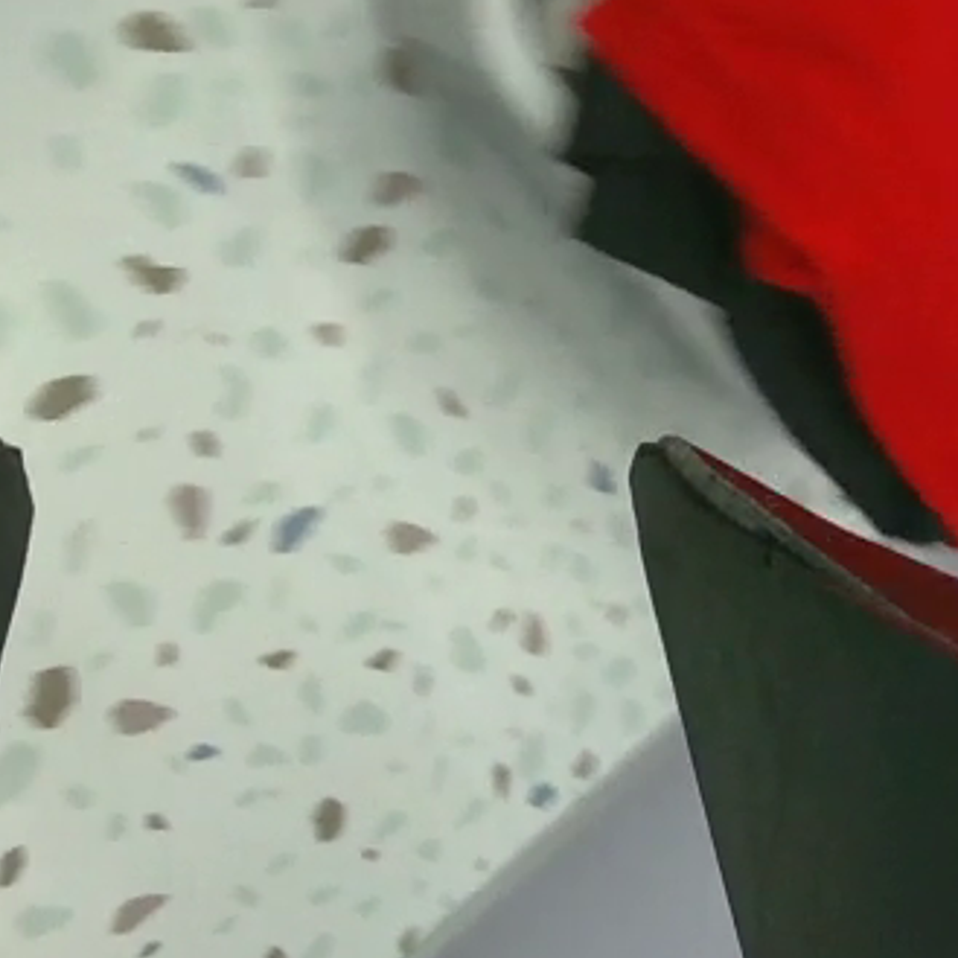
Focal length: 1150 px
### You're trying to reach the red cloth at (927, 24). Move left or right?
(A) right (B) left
(A)

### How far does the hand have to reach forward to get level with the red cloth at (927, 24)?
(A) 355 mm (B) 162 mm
(B)

